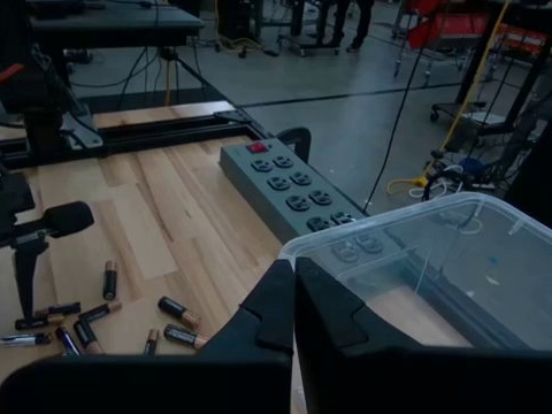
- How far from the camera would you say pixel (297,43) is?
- ~4482mm
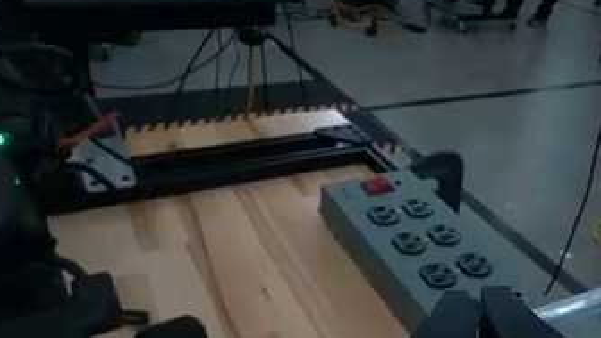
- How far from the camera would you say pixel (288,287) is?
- ~547mm
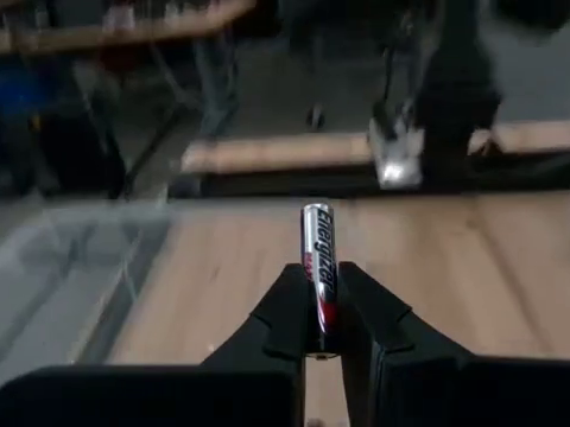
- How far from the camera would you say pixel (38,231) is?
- ~285mm
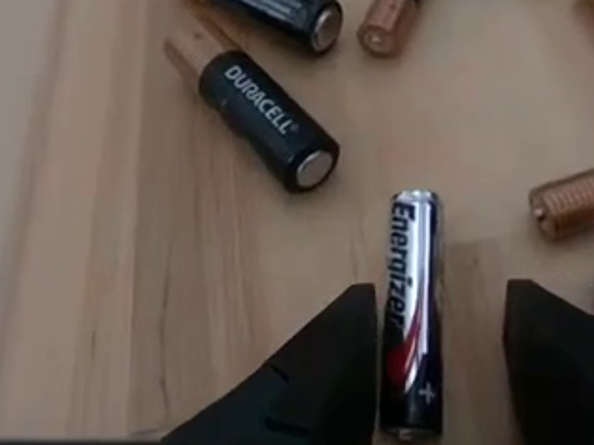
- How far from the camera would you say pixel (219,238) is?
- ~124mm
